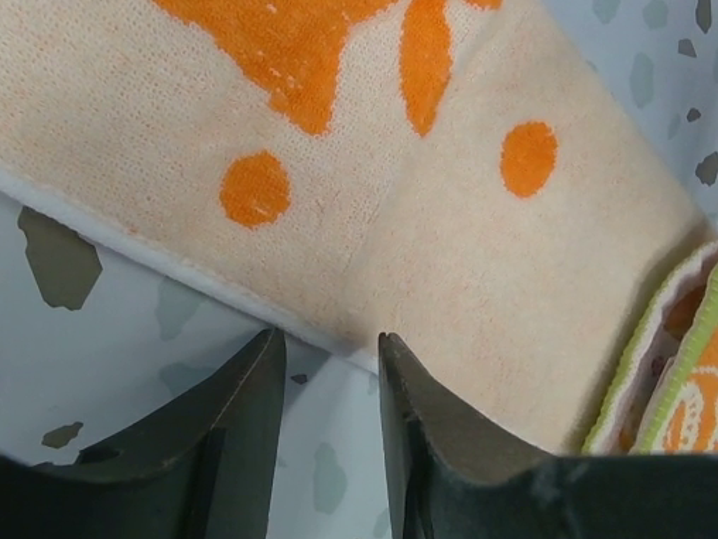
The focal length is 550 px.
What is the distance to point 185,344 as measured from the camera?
14.1 cm

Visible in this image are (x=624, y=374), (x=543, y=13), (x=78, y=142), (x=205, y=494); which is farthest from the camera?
(x=624, y=374)

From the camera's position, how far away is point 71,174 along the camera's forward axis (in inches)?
4.68

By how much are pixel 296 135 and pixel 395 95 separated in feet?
0.105

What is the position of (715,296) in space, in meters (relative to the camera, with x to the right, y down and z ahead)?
(0.142, 0.011, 0.217)

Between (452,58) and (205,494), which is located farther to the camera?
(452,58)

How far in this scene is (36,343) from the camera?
0.124 metres

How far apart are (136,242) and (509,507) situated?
11.2 centimetres

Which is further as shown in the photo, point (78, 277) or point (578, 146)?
point (578, 146)

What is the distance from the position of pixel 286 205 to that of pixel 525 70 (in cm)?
9.4

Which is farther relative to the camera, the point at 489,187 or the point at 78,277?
the point at 489,187

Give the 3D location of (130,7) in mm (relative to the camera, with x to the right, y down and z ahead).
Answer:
(-49, -56, 116)

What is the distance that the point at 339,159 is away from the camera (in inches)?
5.83

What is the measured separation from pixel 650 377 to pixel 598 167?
0.093 meters

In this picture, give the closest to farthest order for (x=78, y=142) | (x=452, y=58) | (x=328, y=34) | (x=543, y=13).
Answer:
(x=78, y=142) < (x=328, y=34) < (x=452, y=58) < (x=543, y=13)

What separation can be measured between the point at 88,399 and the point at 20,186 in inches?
2.04

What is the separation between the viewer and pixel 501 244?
0.605 ft

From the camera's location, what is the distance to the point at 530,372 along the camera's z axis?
0.204 m

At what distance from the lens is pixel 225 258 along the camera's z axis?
0.458ft

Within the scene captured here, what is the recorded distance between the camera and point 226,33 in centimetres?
12.7

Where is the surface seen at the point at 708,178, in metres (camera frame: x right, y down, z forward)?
(0.160, -0.041, 0.248)

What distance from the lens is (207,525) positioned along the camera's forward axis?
70 mm

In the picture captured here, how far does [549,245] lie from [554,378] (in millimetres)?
53
